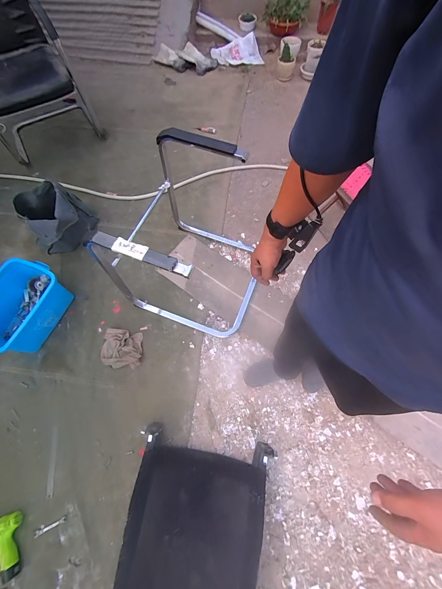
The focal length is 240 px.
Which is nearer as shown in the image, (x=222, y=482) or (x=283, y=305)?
(x=222, y=482)

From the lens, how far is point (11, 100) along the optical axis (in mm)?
1271

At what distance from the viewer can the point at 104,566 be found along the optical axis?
0.835m

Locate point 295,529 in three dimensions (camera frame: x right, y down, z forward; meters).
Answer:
(0.274, 0.864, 0.894)

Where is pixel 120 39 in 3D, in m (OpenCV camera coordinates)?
(-0.805, -2.036, 1.945)

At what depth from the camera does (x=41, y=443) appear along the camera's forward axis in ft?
3.273

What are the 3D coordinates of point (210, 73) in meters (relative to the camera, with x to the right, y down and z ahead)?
(-0.078, -1.693, 1.862)

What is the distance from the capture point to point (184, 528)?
2.736ft

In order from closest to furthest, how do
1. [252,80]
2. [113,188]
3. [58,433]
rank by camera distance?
1. [58,433]
2. [113,188]
3. [252,80]

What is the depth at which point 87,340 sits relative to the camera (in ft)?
3.862

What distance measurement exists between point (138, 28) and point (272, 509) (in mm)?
3131

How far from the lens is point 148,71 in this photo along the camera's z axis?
1.911m

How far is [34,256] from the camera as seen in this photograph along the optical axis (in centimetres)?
147.2

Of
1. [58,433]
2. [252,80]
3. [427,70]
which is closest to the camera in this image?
[427,70]

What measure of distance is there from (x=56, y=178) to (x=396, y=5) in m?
1.976

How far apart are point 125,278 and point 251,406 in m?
0.881

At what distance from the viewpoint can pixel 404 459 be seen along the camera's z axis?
0.978 metres

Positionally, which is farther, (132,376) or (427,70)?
(132,376)

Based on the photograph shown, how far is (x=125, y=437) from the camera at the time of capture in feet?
3.305

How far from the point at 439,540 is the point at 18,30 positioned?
246.7 cm

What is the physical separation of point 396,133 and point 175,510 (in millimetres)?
1148

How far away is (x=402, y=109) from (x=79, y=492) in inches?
52.33

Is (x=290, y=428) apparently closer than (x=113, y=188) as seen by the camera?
Yes
